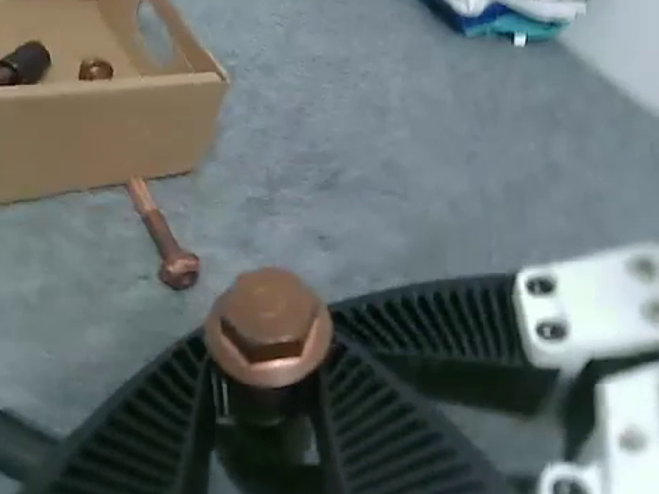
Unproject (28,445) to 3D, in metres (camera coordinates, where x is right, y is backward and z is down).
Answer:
(-0.108, -0.224, 0.071)

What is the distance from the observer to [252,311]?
11.1 centimetres

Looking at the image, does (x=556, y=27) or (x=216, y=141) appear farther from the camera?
(x=556, y=27)

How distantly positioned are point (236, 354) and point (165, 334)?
0.620 feet

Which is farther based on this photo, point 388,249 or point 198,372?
point 388,249

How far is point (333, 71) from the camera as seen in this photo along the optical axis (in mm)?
489

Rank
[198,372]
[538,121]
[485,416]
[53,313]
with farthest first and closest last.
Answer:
[538,121]
[485,416]
[53,313]
[198,372]

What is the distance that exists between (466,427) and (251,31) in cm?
33.7

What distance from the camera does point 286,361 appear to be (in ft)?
0.362

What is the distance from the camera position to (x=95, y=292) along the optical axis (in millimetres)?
291

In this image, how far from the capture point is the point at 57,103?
0.904 ft

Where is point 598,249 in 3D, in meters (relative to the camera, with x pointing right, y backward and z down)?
(0.187, -0.449, 0.002)

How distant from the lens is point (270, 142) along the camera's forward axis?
0.406 metres

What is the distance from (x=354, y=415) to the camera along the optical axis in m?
0.100

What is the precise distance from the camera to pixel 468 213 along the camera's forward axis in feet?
1.402

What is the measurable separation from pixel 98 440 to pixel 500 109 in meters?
0.503

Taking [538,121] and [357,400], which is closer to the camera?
[357,400]

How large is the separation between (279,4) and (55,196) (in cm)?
29.7

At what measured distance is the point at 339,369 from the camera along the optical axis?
111 millimetres

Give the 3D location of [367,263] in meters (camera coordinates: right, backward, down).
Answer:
(0.022, -0.363, 0.010)

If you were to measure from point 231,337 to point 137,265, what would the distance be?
213mm

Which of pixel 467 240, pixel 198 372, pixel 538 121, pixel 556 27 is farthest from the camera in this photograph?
pixel 556 27

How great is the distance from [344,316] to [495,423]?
189 mm
